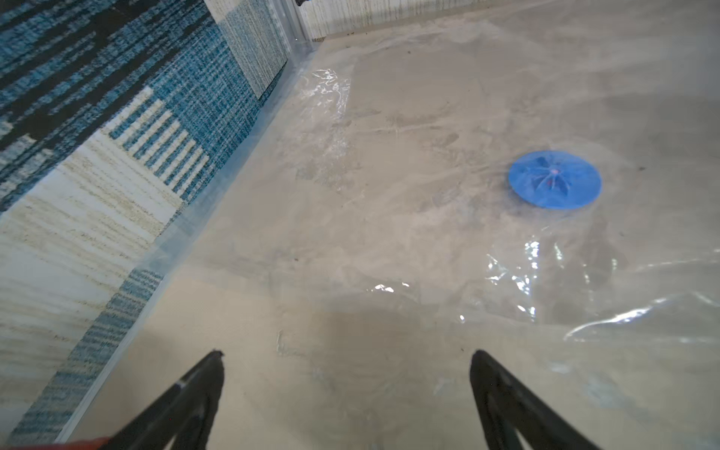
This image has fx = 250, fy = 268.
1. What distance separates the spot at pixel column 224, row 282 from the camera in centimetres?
Around 23 centimetres.
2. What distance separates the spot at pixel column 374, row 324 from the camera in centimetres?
Around 17 centimetres.
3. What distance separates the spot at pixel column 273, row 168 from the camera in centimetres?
Around 30 centimetres.
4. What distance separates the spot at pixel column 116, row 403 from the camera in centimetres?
Around 20 centimetres.
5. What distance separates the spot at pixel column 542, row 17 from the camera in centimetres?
Around 31 centimetres.
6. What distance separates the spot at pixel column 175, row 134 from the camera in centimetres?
Around 32 centimetres.
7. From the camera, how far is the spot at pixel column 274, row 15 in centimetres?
Looks like 44 centimetres.
